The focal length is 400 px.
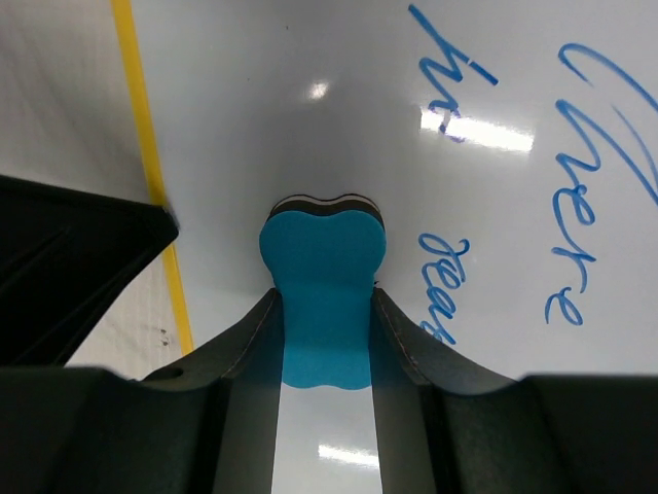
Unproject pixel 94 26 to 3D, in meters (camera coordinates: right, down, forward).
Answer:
(-0.071, -0.068, 0.119)

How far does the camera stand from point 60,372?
0.119 feet

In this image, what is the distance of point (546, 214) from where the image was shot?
136 mm

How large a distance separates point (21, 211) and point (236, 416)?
0.072m

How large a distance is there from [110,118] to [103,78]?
1.2cm

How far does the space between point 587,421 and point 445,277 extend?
118 millimetres

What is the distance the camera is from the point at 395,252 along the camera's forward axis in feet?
0.479

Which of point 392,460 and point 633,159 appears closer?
point 392,460

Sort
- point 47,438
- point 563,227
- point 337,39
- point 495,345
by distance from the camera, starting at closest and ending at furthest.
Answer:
point 47,438, point 337,39, point 563,227, point 495,345

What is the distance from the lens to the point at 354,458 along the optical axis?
195 millimetres

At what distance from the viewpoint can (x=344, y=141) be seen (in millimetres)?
130

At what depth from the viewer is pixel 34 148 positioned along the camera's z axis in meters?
0.137

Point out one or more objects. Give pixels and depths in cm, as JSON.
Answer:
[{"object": "blue eraser", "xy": [321, 242], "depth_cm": 12.3}]

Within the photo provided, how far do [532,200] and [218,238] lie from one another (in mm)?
111

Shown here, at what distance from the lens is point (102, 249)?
112 mm

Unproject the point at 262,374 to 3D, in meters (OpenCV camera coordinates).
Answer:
(-0.016, 0.029, 0.097)

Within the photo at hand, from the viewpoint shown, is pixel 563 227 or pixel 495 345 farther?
pixel 495 345

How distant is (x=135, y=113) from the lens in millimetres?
129
